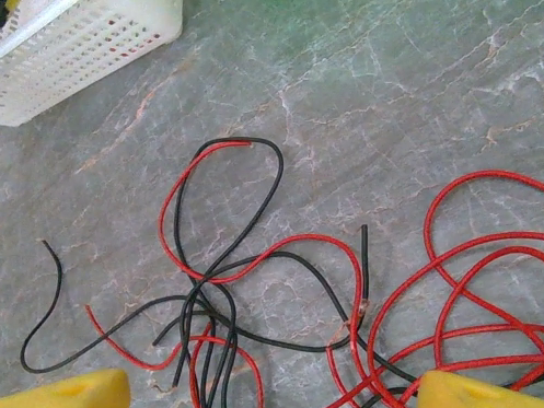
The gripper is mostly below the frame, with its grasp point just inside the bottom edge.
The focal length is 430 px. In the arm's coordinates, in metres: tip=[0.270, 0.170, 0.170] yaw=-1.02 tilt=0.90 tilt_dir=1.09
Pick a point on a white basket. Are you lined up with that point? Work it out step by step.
White basket: at (84, 37)
Where the gripper would land if lowered straight down: (439, 371)
Offset right in the picture ≈ -0.239 m
Offset up in the picture ≈ 0.262 m
Picture right, in the arm's axes = (cos(yaw), sin(yaw)) = (cos(-1.02), sin(-1.02)) = (0.523, -0.852)
Picture up, in the arm's axes = (-sin(yaw), cos(yaw)) = (0.852, 0.523)
Move = offset right · picture right + offset up · picture up = -0.239 · (0.523, -0.852) + 0.262 · (0.852, 0.523) = (0.098, 0.341) m
Target = tip + move = (0.270, 0.170) + (0.098, 0.341) = (0.368, 0.511) m
Distance to move = √(0.098² + 0.341²) = 0.355 m
Lined up (within 0.02 m)? 0.355 ≥ 0.02, so no
